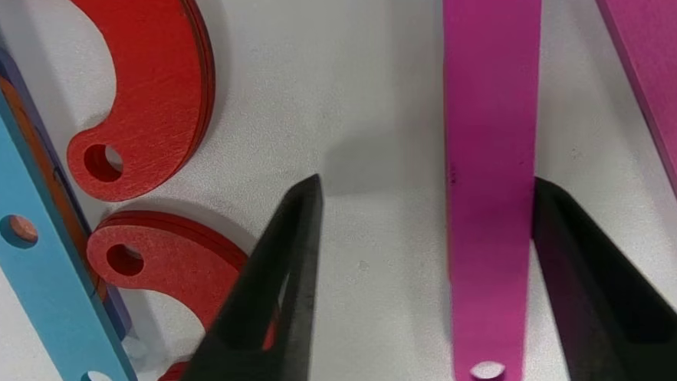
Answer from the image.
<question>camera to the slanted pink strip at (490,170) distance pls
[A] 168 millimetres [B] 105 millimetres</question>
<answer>[B]</answer>
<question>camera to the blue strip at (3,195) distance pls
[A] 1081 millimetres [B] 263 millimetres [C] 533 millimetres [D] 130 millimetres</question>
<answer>[D]</answer>
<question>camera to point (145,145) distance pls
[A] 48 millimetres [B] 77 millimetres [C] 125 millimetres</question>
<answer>[C]</answer>
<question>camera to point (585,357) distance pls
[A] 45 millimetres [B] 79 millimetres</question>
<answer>[B]</answer>
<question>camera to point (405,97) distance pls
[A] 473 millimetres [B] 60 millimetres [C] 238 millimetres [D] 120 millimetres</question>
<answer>[D]</answer>
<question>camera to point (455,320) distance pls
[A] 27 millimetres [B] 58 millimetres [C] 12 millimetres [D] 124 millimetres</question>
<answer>[D]</answer>
